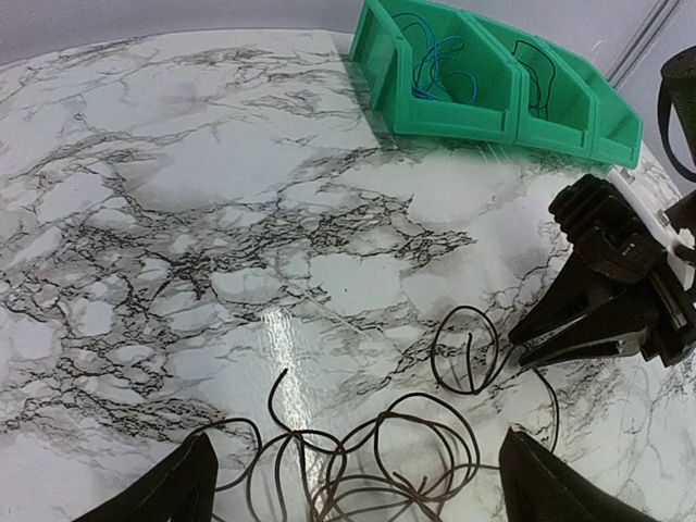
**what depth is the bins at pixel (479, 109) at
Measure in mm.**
281 millimetres

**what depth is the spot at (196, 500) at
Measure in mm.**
80 millimetres

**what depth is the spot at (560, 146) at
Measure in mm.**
317 millimetres

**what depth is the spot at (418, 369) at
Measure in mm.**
201 millimetres

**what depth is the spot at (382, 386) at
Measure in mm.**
191 millimetres

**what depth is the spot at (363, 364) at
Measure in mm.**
195 millimetres

